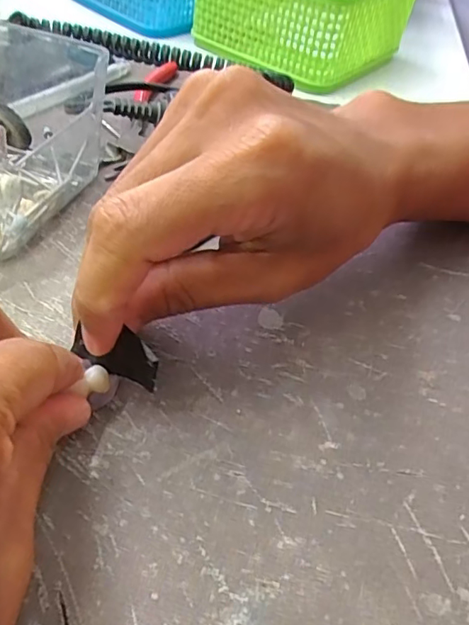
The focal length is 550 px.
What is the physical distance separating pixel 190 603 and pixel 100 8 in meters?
0.447

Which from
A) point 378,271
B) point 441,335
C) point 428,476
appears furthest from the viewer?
point 378,271

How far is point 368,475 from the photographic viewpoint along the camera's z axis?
180mm

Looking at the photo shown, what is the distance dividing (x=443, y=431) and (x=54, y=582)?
134 millimetres

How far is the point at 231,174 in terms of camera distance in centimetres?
14.0

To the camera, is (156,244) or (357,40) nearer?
(156,244)

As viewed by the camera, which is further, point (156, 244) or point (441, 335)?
point (441, 335)

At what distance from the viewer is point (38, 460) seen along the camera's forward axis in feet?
0.473

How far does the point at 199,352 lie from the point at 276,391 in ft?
0.105

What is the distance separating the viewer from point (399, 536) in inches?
6.59

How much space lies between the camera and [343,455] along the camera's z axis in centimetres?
18.3

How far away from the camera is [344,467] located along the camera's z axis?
0.592 ft

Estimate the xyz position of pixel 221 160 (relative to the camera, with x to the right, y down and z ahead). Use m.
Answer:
(-0.003, -0.039, 0.141)

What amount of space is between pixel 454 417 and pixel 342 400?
0.131 ft

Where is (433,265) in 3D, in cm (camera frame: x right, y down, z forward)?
(9.2, -2.2, 26.2)

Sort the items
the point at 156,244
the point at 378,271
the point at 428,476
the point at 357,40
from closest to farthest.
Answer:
the point at 156,244
the point at 428,476
the point at 378,271
the point at 357,40

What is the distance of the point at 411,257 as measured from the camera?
26.4 centimetres

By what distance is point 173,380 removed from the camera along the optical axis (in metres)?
0.194

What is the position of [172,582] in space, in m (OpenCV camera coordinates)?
(-0.017, 0.072, 0.148)

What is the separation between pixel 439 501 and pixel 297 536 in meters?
0.048

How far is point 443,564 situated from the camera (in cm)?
16.4

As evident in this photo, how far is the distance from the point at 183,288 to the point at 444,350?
0.375 feet

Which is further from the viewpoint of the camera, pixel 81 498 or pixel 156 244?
pixel 81 498
